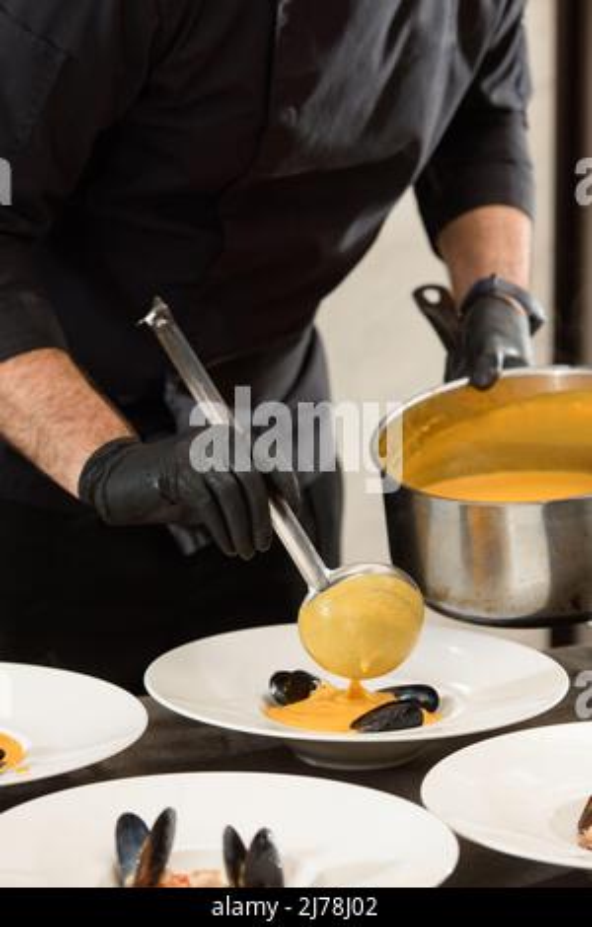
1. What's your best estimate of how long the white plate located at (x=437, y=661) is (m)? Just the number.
0.3
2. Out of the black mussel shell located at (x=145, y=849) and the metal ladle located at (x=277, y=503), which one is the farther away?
metal ladle
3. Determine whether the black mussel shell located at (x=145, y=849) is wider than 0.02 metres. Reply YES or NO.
YES
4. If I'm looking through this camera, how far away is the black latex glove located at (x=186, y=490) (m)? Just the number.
1.8
